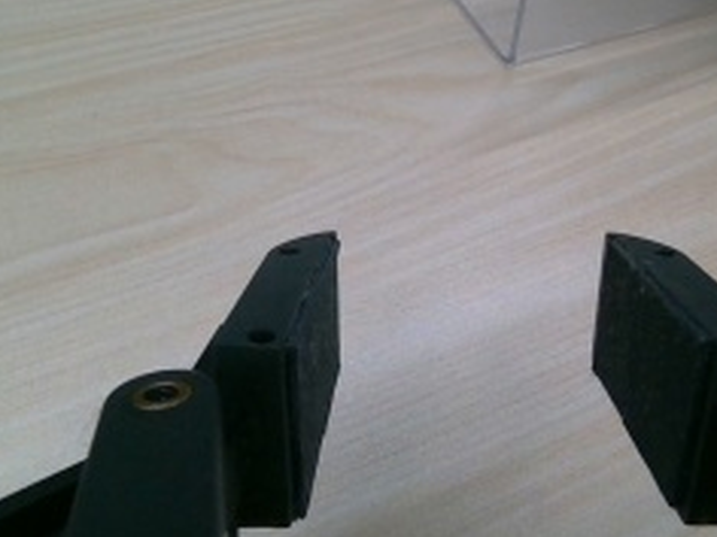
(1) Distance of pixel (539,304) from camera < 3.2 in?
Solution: No
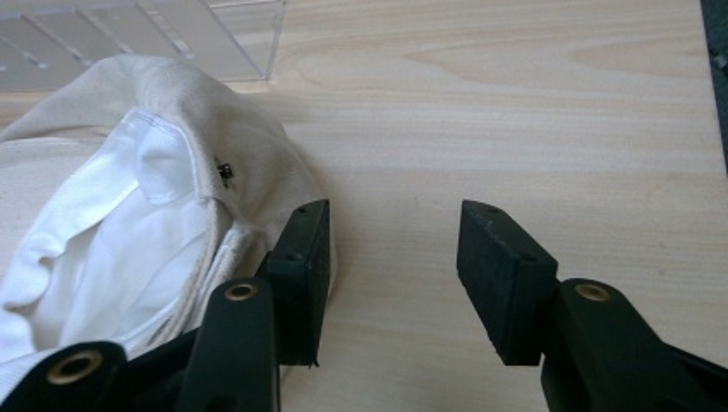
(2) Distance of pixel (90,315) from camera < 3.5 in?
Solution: No
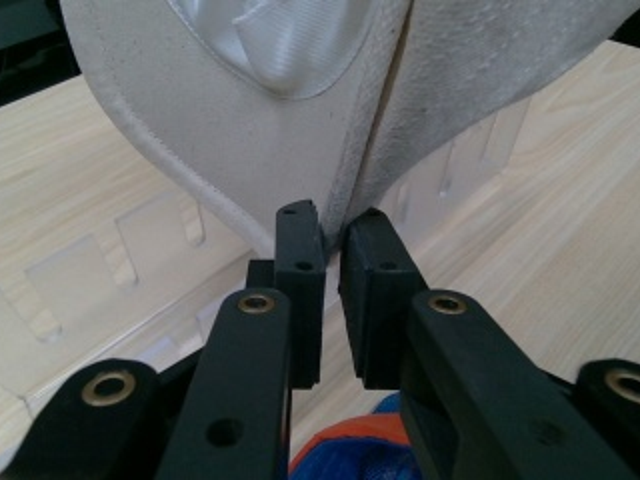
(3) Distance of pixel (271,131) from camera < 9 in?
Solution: Yes
